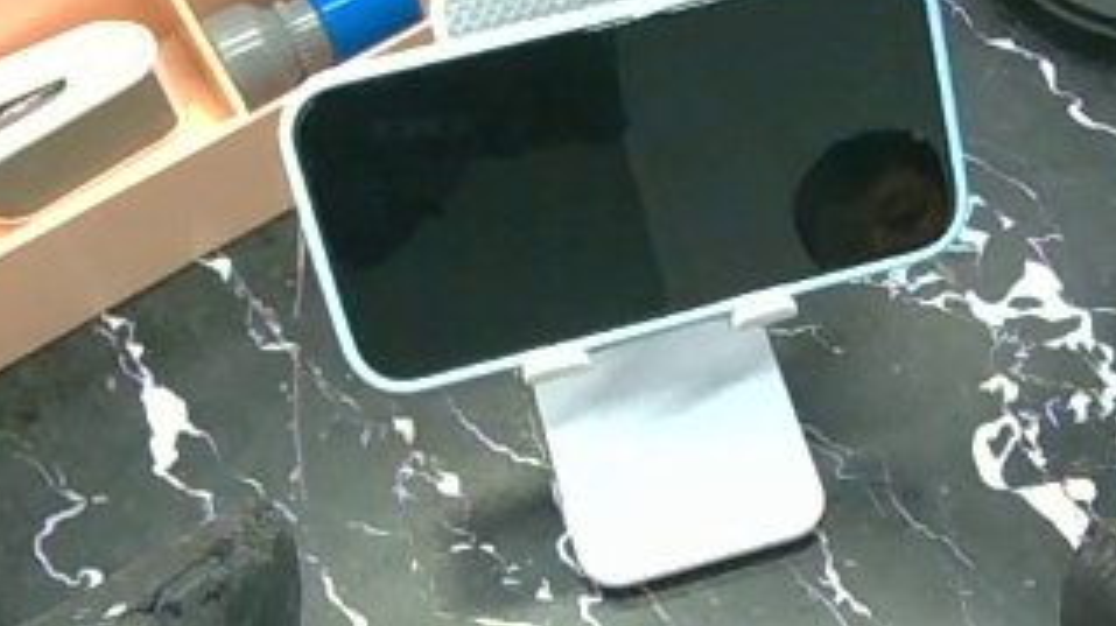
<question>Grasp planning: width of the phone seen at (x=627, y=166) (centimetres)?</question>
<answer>7.5 cm.</answer>
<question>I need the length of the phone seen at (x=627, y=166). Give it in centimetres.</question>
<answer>15.2 cm.</answer>
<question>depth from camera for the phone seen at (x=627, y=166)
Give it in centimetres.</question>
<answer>34.4 cm.</answer>
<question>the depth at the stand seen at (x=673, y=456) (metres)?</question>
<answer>0.403 m.</answer>
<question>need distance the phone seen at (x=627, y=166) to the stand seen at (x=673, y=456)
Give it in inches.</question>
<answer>3.6 in.</answer>
